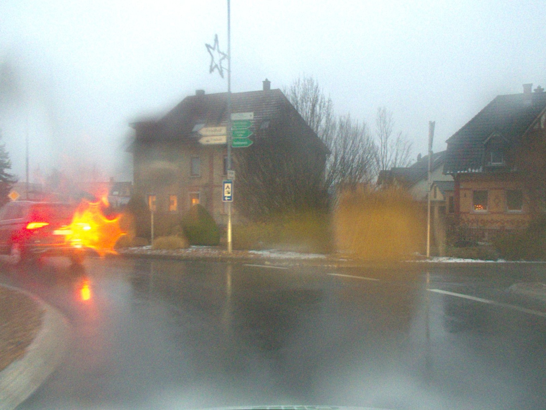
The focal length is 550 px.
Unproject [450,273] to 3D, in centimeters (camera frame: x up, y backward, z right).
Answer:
(-181, -1537, 493)

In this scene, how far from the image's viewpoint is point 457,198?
123ft

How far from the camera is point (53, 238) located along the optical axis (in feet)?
45.0

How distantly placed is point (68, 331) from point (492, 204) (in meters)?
34.5

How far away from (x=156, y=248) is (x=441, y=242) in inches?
419

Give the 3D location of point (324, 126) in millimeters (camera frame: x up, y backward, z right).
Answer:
(3280, -24226, 2244)

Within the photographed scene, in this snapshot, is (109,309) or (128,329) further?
(109,309)

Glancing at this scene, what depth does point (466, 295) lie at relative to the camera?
990 centimetres

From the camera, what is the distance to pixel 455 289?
10.4 meters

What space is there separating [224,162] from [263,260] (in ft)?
11.9

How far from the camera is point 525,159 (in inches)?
856

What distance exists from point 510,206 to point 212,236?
1099 inches

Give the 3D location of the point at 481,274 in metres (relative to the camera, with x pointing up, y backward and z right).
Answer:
(-1.90, -16.00, 6.03)

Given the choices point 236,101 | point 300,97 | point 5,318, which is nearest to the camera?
point 5,318

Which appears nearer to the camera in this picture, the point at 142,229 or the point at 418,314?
the point at 418,314

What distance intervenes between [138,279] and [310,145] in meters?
10.0

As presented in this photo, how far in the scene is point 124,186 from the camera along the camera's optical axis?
21.4 metres

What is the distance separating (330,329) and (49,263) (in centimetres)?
920

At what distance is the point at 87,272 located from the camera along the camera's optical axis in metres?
14.2

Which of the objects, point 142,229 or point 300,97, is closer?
point 142,229

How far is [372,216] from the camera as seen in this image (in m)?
16.0

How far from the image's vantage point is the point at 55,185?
3757 centimetres

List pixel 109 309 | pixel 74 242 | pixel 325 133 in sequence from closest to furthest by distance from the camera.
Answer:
1. pixel 109 309
2. pixel 74 242
3. pixel 325 133
